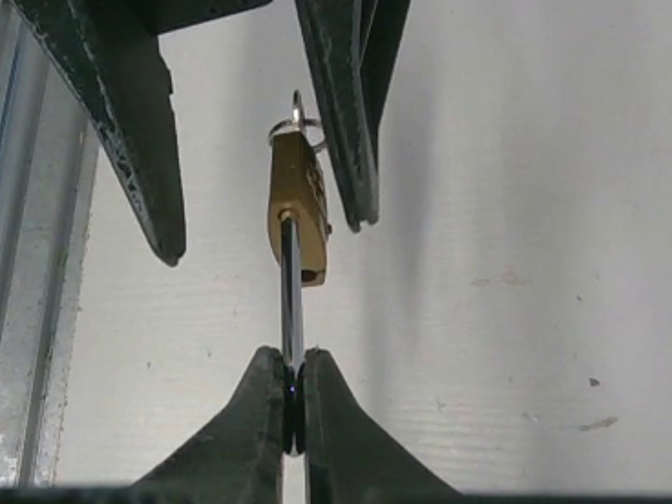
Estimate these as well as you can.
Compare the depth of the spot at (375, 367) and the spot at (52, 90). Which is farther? the spot at (52, 90)
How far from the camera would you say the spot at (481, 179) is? approx. 32.2 cm
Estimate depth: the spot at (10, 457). approx. 31.9 cm
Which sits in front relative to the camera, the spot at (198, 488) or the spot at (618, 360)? the spot at (198, 488)
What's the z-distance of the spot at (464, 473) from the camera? approx. 28.1 cm
